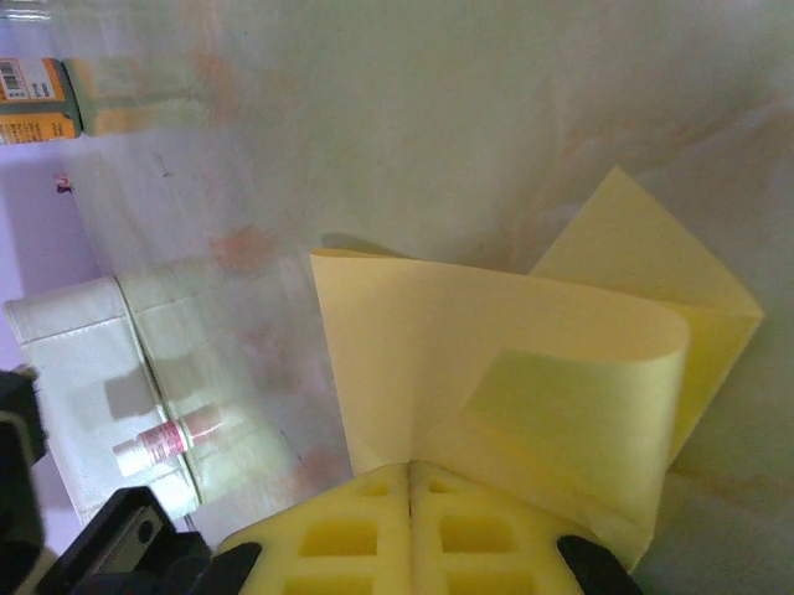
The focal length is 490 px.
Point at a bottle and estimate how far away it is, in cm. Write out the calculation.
Position in the image: (40, 110)
Edge pixels: (40, 58), (40, 140)
Apparent span = 140 − 58 = 82 px
Real span ≈ 5.3 cm
Distance = focal length × real span ÷ apparent span = 490 × 5.3 ÷ 82 = 31.7 cm
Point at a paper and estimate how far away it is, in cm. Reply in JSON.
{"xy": [555, 384], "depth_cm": 6.2}
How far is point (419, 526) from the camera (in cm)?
6.7
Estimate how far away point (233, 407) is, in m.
0.219
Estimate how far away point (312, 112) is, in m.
0.091
